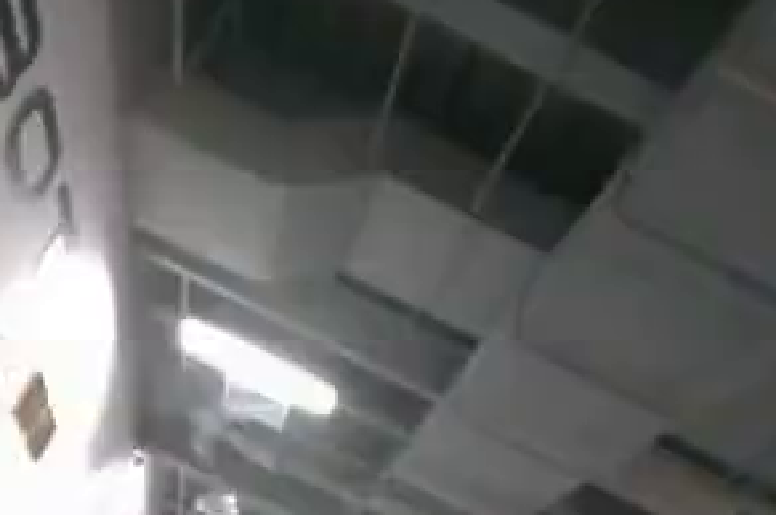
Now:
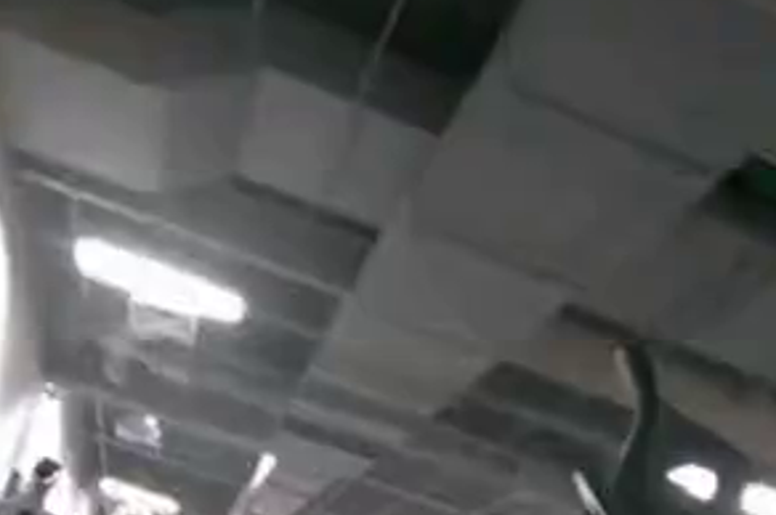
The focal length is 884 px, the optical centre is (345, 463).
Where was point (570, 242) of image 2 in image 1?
[671, 374]
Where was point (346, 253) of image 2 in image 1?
[443, 359]
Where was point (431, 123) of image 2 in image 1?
[542, 242]
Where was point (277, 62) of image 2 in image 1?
[396, 172]
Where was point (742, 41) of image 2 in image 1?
out of view
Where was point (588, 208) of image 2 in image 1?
[693, 342]
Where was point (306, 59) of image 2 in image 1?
[425, 172]
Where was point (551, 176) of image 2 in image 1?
[658, 307]
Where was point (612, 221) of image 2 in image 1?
[717, 357]
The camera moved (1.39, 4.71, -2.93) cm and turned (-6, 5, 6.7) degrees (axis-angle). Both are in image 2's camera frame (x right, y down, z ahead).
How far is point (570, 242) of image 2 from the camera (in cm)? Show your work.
Match in image 1: (671, 374)
Lens distortion: small
Corrected for the turn = (671, 374) rotated by (6, -5, -6.7) degrees = (573, 250)
Parallax in y = 250 − 242 = 8 px, too small to triangulate
Depth ≈ 436.1 cm
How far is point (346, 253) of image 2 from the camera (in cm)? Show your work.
Match in image 1: (443, 359)
Lens distortion: small
Corrected for the turn = (443, 359) rotated by (6, -5, -6.7) degrees = (348, 258)
Parallax in y = 258 − 253 = 5 px, too small to triangulate
Depth ≈ 656.6 cm
